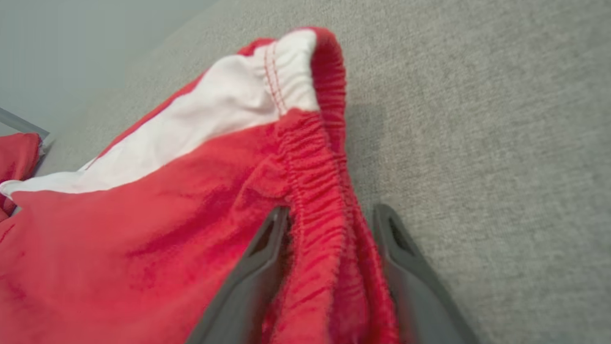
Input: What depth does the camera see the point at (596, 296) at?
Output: 5.8 cm
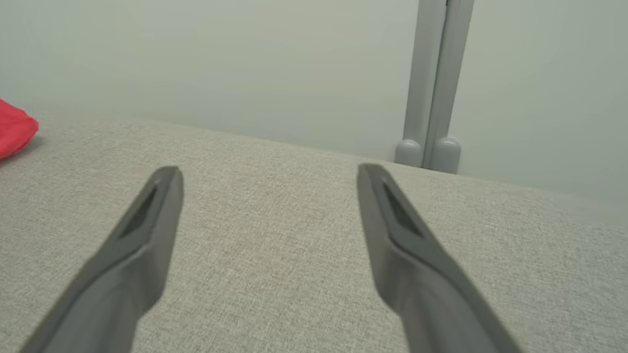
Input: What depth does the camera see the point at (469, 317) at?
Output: 7.2 cm
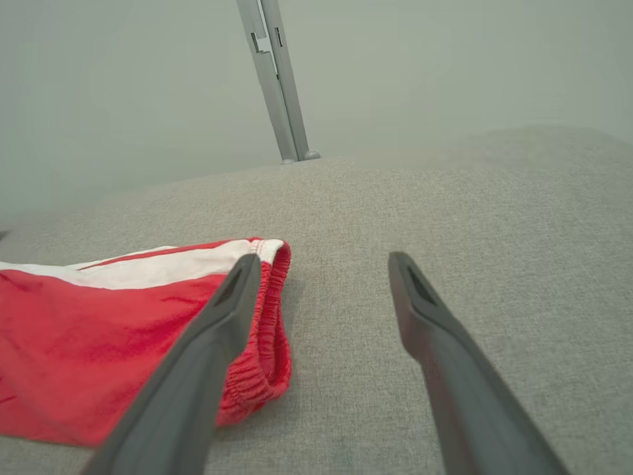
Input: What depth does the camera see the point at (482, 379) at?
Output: 6.4 cm
